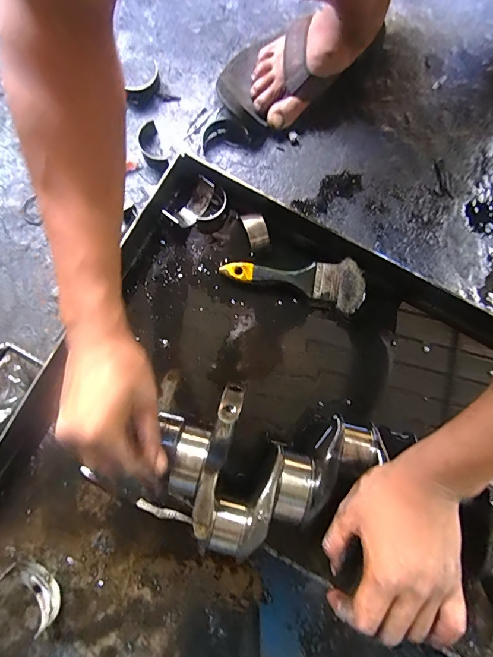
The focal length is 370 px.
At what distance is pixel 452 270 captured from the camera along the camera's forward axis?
1.593 ft

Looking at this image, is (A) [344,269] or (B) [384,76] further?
(B) [384,76]

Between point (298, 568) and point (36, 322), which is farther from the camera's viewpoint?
point (36, 322)

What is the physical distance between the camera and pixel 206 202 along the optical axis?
481mm

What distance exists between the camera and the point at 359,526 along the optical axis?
0.950ft

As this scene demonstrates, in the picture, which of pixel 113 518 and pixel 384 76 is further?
pixel 384 76

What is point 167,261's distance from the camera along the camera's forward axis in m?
0.473

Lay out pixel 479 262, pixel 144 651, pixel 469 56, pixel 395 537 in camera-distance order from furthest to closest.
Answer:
pixel 469 56 > pixel 479 262 > pixel 144 651 > pixel 395 537

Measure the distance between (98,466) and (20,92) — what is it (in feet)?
0.866

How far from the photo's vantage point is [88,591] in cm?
40.7

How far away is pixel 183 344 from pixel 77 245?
20.3cm

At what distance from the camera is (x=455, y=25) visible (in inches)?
21.67

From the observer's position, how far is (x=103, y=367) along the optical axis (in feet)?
0.924

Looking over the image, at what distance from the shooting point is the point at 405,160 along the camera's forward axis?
0.511 m

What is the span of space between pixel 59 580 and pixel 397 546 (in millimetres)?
367

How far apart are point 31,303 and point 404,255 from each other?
49.6cm

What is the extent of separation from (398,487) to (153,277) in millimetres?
354

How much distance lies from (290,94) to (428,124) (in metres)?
0.206

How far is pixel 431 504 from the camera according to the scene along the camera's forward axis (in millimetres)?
281

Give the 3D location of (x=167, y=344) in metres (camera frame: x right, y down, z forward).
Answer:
(-0.097, 0.019, 0.453)

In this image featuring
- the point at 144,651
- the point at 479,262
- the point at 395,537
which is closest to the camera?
the point at 395,537

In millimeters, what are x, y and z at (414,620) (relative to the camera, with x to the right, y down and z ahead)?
(126, 219, 275)

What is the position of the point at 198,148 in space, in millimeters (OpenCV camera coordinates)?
(-67, -251, 511)
